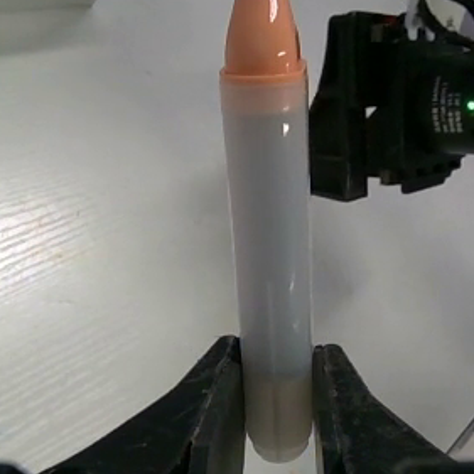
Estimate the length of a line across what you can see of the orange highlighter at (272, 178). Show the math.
Actual size ≈ 1.3 cm
Edge pixels: (228, 179), (307, 178)
Size in the image = sqrt((307 - 228)^2 + (179 - 178)^2) = 79 px
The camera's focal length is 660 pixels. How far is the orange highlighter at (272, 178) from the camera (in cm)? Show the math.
Depth = focal length * actual size / size in the image = 660 * 1.3 / 79 = 10.9 cm
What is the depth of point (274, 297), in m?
0.116
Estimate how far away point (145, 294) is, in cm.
39.1
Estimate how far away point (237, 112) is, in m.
0.104
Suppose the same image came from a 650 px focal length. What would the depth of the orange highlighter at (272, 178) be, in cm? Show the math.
Depth = focal length * actual size / size in the image = 650 * 1.3 / 79 = 10.7 cm
